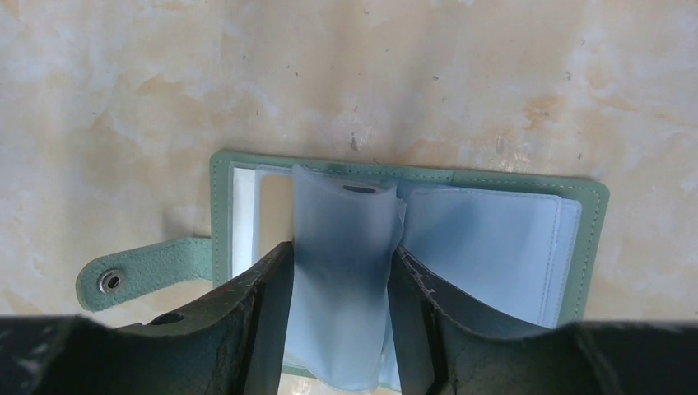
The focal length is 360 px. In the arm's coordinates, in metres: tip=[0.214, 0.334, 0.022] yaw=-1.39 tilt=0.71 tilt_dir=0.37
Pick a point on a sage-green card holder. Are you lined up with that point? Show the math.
Sage-green card holder: pixel (129, 273)
Spot straight below the gripper: (339, 248)
Gap right in the picture ≈ -0.081 m
Gap up in the picture ≈ -0.009 m
Picture right, in the arm's axes = (cos(yaw), sin(yaw)) = (cos(-1.39), sin(-1.39)) = (0.180, -0.984)
Picture up, in the arm's axes = (-sin(yaw), cos(yaw)) = (0.984, 0.180)
Move = gap right × picture right + gap up × picture up = -0.081 × (0.180, -0.984) + (-0.009) × (0.984, 0.180) = (-0.023, 0.078) m
Goal = tip + move = (0.214, 0.334) + (-0.023, 0.078) = (0.191, 0.412) m
Length of the move = √((-0.023)² + 0.078²) = 0.081 m
Lined up (within 0.02 m)? 0.081 ≥ 0.02, so no
